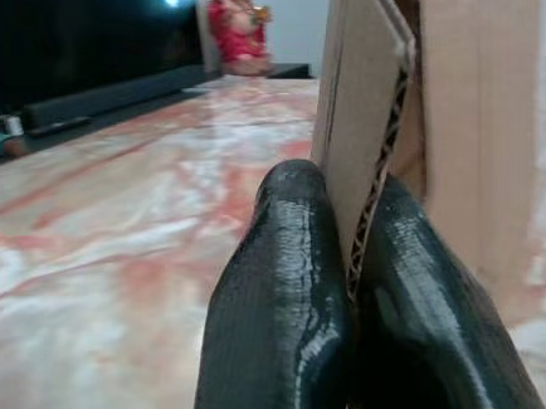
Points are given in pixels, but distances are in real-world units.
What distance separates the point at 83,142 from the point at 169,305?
494 millimetres

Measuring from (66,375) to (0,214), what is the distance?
29.1cm

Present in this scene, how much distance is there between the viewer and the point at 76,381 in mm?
266

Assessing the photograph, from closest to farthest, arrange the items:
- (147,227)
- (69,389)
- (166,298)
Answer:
(69,389) → (166,298) → (147,227)

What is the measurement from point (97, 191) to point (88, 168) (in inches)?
4.07

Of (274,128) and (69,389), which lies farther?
(274,128)

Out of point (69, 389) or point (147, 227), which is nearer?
point (69, 389)

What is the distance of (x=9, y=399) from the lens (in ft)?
0.849

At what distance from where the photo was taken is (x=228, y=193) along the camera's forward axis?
0.485 metres

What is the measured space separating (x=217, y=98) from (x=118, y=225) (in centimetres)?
51.3

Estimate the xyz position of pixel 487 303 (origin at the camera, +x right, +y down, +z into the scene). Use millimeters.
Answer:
(26, 12, 65)

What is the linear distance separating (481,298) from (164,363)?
9.30 inches

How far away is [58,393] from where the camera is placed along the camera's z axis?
25.9cm

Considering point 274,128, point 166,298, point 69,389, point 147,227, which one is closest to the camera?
point 69,389

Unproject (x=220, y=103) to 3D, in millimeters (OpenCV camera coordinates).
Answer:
(-91, -172, 865)

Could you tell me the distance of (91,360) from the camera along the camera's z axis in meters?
0.280

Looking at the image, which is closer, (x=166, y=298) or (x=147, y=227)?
(x=166, y=298)

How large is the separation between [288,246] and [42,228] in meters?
0.446

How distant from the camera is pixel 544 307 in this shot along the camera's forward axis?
0.281 meters

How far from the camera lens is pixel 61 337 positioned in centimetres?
30.2

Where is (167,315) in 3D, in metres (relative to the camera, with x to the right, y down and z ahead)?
(-0.065, 0.068, 0.313)

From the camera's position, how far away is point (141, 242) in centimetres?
40.7

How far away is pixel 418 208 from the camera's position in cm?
7.2
